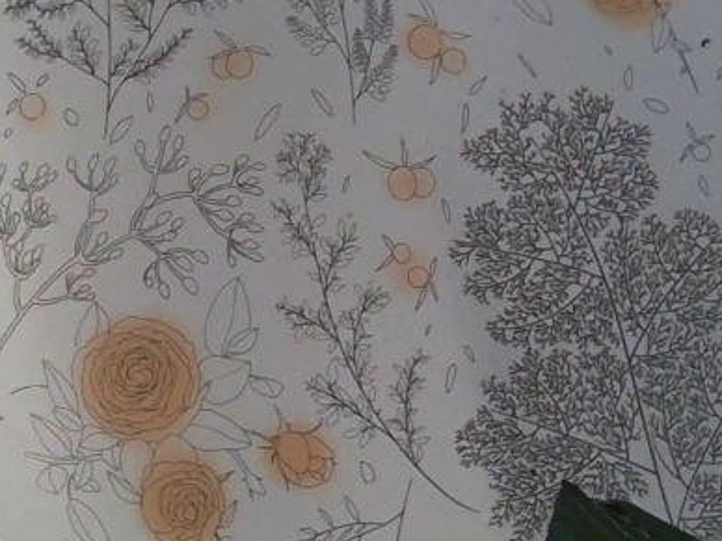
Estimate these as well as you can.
I want to know how far pixel (384, 142) is from pixel (600, 298). [cm] Use a full sentence.
=> The actual distance between pixel (384, 142) and pixel (600, 298) is close to 8 centimetres.
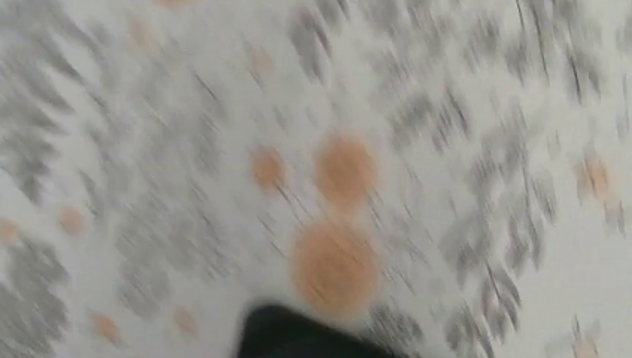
I want to know how far pixel (233, 339) is from pixel (185, 346). [cm] Use a full sentence.
=> The actual distance between pixel (233, 339) and pixel (185, 346) is close to 3 centimetres.
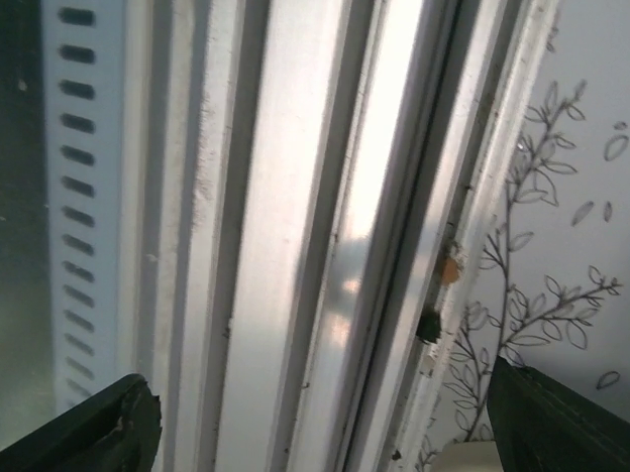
I want to know how far pixel (273, 322) is from pixel (445, 452). [cm] Use a full sentence.
=> The actual distance between pixel (273, 322) and pixel (445, 452) is close to 6 centimetres.
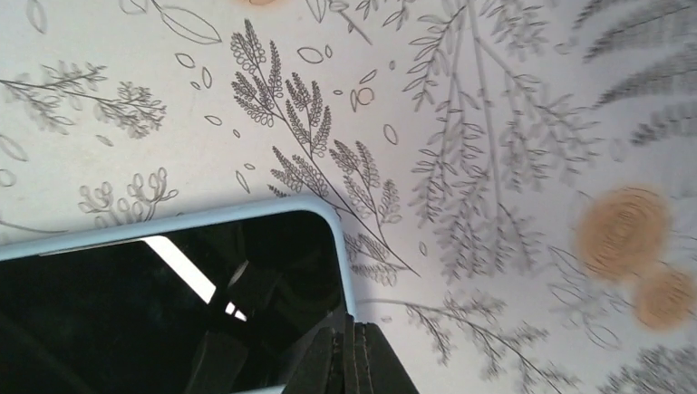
I want to know how far pixel (621, 117) is from pixel (353, 348). [cm] Use a full sentence.
=> The actual distance between pixel (621, 117) and pixel (353, 348) is close to 14 centimetres.
